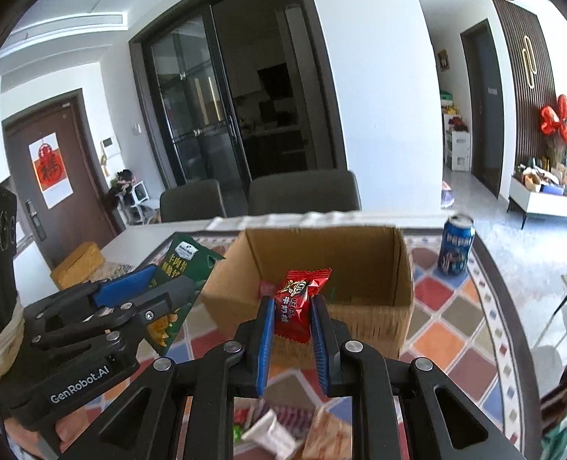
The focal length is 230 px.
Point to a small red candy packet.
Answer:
(302, 300)

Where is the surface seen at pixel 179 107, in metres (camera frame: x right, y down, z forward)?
(-0.847, -0.994, 1.570)

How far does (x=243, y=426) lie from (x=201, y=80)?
1888 millimetres

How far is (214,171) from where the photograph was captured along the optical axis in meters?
1.800

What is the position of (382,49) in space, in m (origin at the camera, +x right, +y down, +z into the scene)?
(0.511, -0.969, 0.879)

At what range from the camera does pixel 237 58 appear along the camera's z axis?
283.8 cm

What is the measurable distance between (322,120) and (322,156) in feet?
0.821

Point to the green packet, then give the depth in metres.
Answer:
(186, 258), 0.145 metres

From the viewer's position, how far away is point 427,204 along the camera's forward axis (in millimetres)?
1254

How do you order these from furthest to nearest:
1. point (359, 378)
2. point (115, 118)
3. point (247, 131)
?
point (247, 131)
point (115, 118)
point (359, 378)

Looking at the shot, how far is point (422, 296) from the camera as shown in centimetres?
33.9

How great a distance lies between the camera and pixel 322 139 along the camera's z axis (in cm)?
146.3

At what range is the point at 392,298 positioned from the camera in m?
0.310

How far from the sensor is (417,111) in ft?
3.287

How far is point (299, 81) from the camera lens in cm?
133.8

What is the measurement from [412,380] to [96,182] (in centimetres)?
258.2

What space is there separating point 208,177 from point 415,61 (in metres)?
1.711

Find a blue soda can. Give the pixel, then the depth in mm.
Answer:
(456, 247), 321 mm

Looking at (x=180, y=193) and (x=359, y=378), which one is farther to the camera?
(x=180, y=193)

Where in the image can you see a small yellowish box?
[78,261]

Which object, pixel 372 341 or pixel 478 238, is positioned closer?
pixel 372 341
